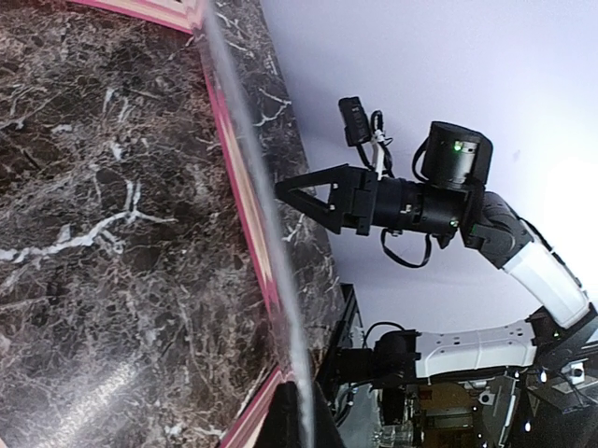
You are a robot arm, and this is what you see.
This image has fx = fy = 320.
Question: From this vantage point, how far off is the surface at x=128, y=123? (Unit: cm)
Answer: 21.7 cm

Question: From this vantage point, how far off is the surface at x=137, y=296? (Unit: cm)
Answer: 20.6 cm

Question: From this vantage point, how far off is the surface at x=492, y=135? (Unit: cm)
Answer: 49.9 cm

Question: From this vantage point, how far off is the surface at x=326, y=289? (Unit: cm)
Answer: 55.2 cm

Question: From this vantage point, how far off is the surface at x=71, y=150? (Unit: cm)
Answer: 17.0 cm

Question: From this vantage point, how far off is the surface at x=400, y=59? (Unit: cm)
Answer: 51.1 cm

